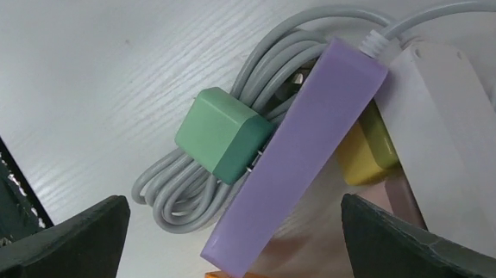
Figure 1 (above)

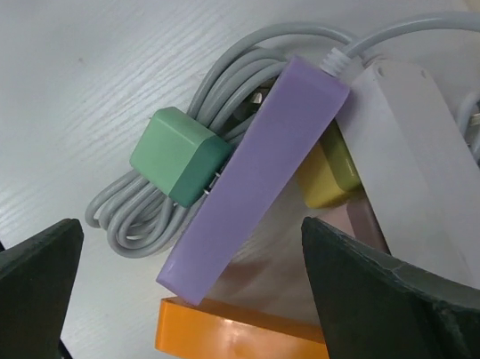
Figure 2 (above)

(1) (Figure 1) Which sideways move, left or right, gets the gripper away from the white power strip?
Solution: Left
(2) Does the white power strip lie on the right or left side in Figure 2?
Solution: Right
